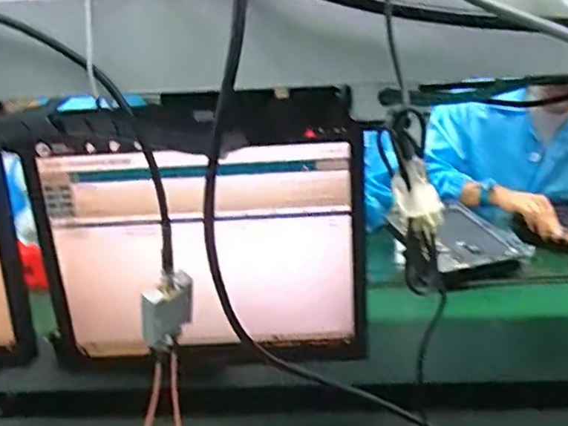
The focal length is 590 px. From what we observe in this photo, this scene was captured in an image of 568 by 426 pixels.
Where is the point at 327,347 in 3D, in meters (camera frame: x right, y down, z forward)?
(0.053, 0.164, 0.719)

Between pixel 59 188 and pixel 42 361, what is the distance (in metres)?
0.30

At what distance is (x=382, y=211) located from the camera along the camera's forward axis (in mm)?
1280

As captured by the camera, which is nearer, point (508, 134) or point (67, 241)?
point (67, 241)

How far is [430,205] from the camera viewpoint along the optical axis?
10.66 inches

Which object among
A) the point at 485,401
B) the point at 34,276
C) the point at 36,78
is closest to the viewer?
the point at 36,78

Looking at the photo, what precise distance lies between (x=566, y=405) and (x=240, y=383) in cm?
39.7

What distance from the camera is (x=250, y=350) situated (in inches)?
28.50

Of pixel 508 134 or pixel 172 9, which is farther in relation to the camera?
pixel 508 134

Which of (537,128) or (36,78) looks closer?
(36,78)

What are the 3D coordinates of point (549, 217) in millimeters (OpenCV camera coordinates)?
(515, 9, 1137)

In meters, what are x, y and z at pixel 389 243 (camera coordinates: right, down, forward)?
(0.232, 0.068, 1.297)

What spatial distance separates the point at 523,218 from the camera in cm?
112.4

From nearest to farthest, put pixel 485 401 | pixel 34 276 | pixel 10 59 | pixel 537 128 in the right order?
pixel 10 59 < pixel 485 401 < pixel 34 276 < pixel 537 128

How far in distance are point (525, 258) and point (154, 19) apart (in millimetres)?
884

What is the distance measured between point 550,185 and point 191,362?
0.95 m

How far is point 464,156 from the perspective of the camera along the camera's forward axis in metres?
1.36

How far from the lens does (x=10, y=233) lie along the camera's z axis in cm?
74.0

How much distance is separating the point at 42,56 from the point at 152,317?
0.712 ft

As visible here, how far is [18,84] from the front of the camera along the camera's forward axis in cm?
43.8

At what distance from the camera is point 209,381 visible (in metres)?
0.72

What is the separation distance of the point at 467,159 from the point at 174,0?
3.831 ft

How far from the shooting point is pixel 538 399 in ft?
2.33
